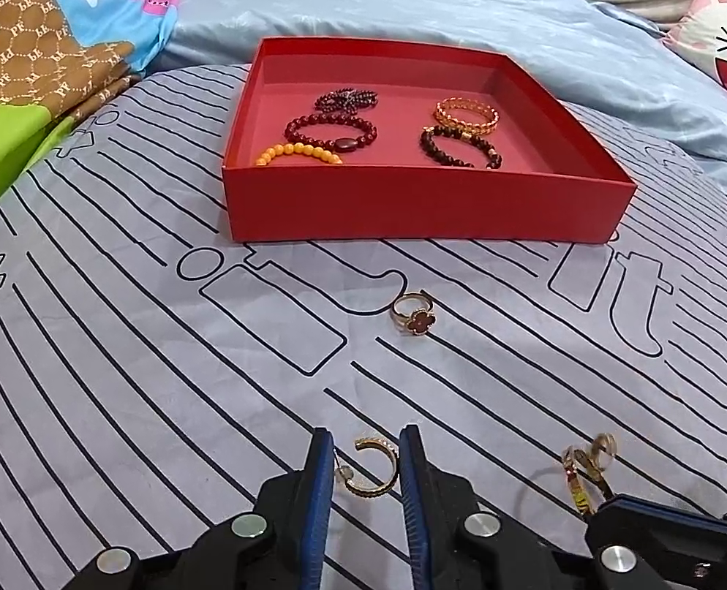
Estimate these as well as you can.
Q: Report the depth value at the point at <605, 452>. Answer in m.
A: 0.176
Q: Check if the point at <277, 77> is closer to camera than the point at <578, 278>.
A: no
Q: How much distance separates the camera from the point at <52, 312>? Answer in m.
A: 0.198
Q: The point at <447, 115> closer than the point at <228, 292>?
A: no
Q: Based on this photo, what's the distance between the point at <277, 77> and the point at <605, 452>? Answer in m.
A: 0.399
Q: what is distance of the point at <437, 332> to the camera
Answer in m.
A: 0.214
